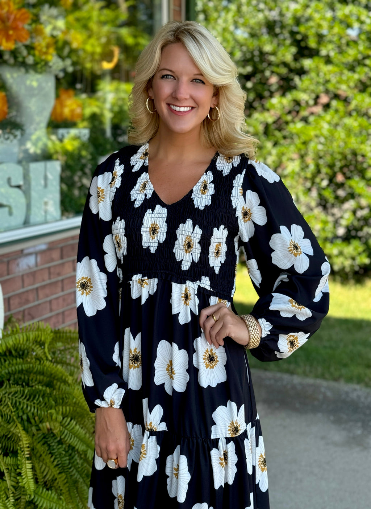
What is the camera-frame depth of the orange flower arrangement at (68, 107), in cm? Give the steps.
Edges: (61, 88), (61, 122)
True size across the view: about 24.9 cm
Size in pixels = 122 - 88 = 34 px
Focal length: about 580 px
Depth = focal length * true size / size in pixels = 580 * 24.9 / 34 = 424.8 cm
